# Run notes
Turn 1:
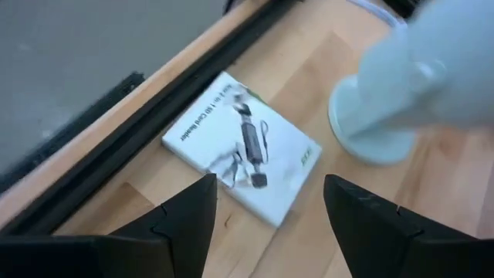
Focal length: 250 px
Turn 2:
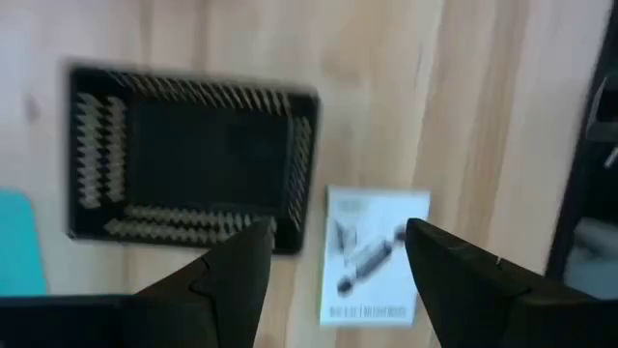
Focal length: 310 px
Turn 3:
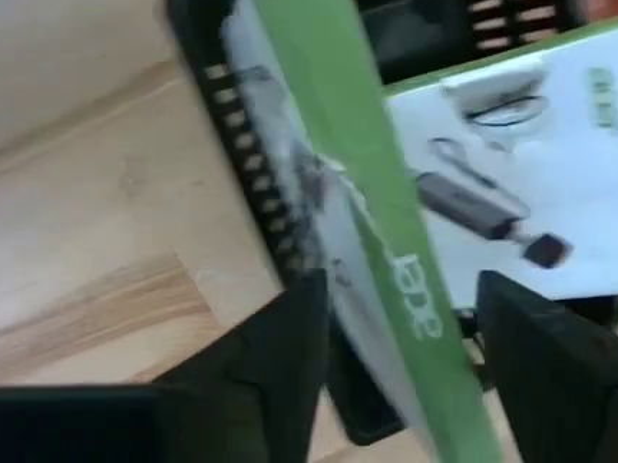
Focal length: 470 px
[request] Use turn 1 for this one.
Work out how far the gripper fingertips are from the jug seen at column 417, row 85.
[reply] 124 millimetres
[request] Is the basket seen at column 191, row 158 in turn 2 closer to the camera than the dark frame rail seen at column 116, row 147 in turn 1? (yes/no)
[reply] no
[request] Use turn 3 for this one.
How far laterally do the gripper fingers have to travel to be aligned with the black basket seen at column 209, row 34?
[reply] left by 47 millimetres
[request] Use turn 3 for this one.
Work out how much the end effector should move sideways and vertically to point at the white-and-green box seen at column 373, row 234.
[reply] left by 8 millimetres, up by 17 millimetres
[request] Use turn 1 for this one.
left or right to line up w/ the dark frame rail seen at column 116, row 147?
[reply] left
